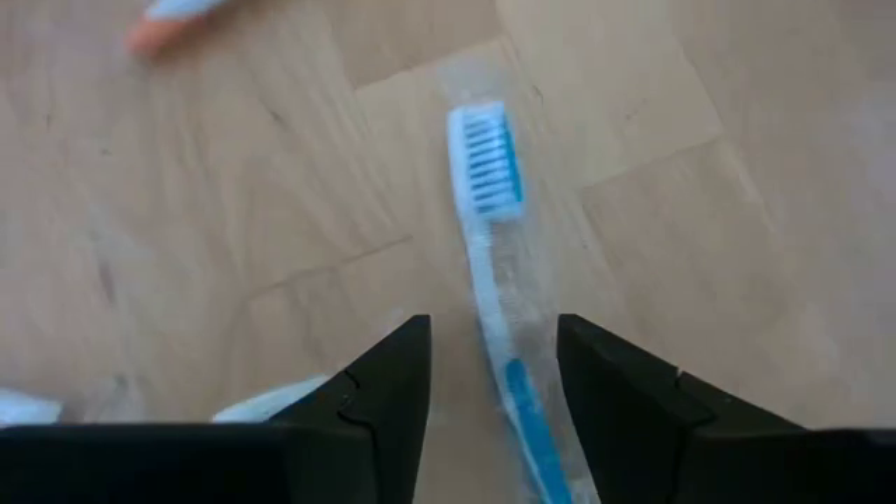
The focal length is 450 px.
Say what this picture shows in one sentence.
A blue and white toothbrush in a clear wrapper lies on a wooden surface between two black gripper fingers.
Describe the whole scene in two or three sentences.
A light wooden surface is seen from above, with a wrapped blue and white toothbrush lying between the black fingers of a gripper. A blurry object with an orange end is partly visible at the top left. Some pale items are partly in view at the lower left.
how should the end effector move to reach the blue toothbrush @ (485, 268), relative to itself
Left 2 mm, up 11 mm, forward 14 mm.
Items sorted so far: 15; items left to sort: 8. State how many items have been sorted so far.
15 items have been sorted so far.
